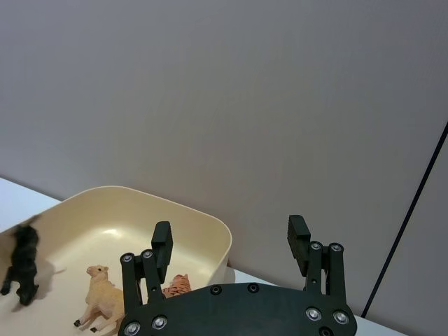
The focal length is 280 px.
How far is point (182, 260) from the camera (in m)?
0.40
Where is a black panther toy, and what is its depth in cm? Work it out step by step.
Pixel: (22, 272)
Edge pixels: (17, 294), (37, 215)
Size in the image = sqrt((37 - 17)**2 + (294 - 215)**2) = 81 px
Physical size ~ 9.3 cm
Distance = focal length * physical size / size in the image = 280 * 9.3 / 81 = 32.1 cm
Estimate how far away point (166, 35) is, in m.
0.30
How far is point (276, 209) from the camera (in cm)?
33.7
